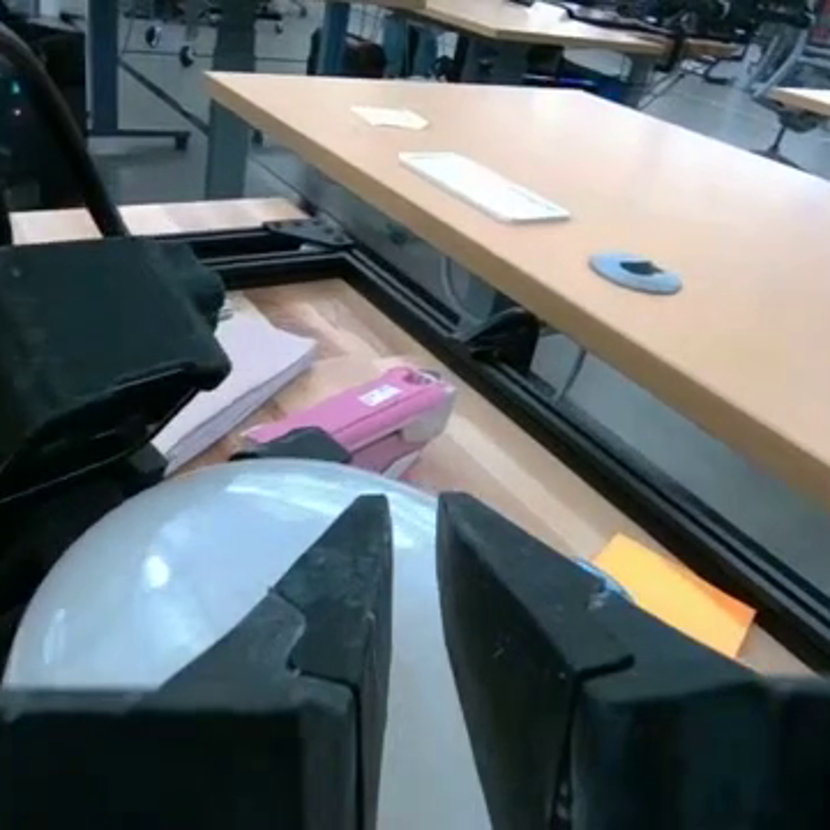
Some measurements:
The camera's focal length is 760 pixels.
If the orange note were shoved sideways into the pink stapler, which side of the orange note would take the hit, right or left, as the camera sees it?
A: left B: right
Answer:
A: left
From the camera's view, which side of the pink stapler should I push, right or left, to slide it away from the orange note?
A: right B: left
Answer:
A: right
